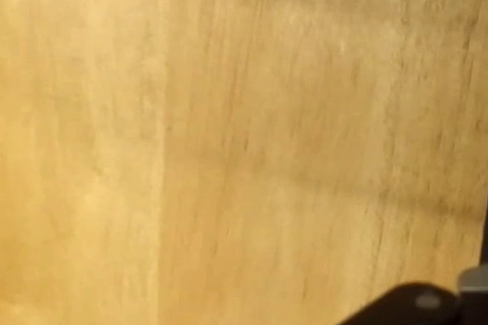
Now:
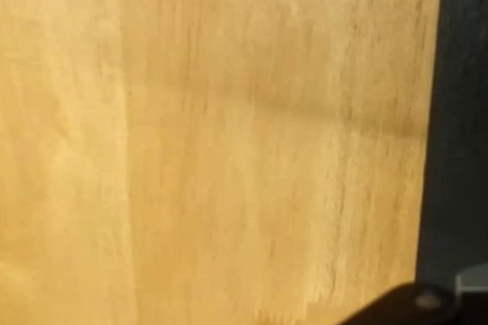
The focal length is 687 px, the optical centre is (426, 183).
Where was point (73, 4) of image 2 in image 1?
[120, 41]
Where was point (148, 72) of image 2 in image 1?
[190, 109]
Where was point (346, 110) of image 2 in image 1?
[389, 146]
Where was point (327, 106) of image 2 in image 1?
[370, 143]
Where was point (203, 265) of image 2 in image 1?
[231, 306]
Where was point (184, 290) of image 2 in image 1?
out of view
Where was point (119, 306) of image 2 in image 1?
out of view
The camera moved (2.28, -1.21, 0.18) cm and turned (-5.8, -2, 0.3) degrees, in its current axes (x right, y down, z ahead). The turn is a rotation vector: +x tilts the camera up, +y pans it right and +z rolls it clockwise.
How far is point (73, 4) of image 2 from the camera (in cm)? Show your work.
In image 1: (120, 41)
Lens distortion: small
Corrected for the turn = (120, 41) rotated by (5.8, 2, -0.3) degrees = (140, -29)
Parallax in x = 140 - 73 = 67 px
Pixels from centre = 140 - 426 = -286 px
Depth = (focal length * move right - pixels from centre * move ahead) / parallax = (687 * 2.28 - (-286) * 0.18) / 67 = (1566.36 - (-51.48)) / 67 = 1617.84 / 67 = 24.1 cm
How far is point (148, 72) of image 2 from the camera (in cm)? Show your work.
In image 1: (190, 109)
Lens distortion: small
Corrected for the turn = (190, 109) rotated by (5.8, 2, -0.3) degrees = (212, 40)
Parallax in x = 212 - 148 = 64 px
Pixels from centre = 212 - 426 = -214 px
Depth = (focal length * move right - pixels from centre * move ahead) / parallax = (687 * 2.28 - (-214) * 0.18) / 64 = (1566.36 - (-38.52)) / 64 = 1604.88 / 64 = 25.1 cm
